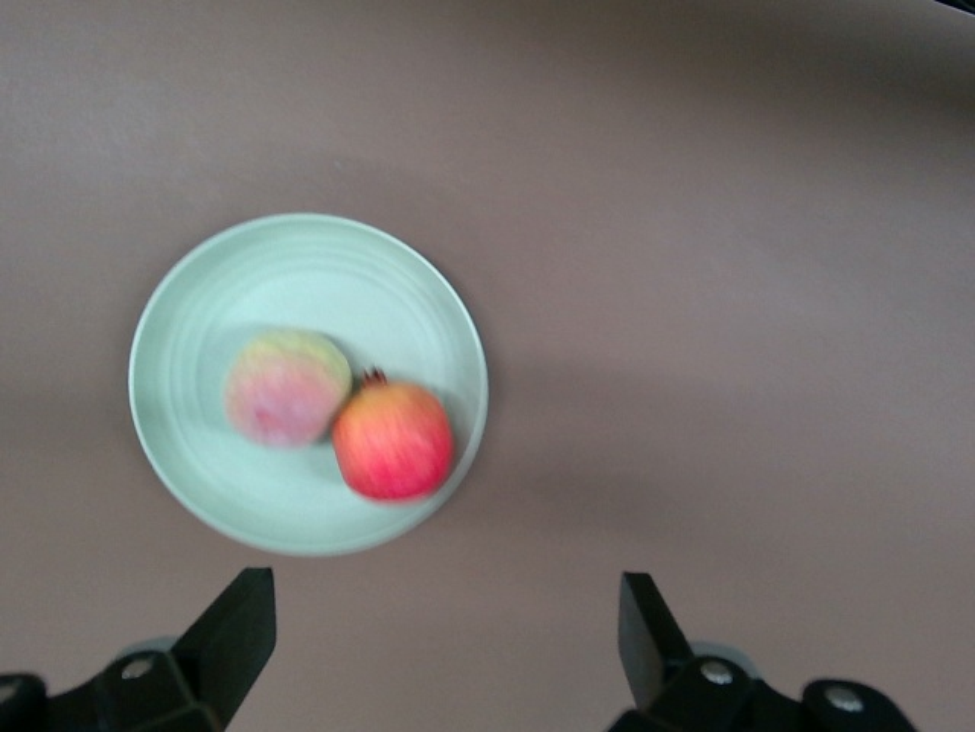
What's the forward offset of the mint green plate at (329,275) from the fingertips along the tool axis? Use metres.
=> 0.242 metres
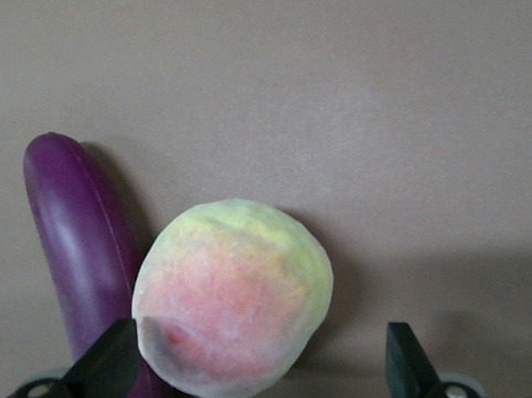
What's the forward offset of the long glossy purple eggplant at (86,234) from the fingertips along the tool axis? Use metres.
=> 0.034 metres
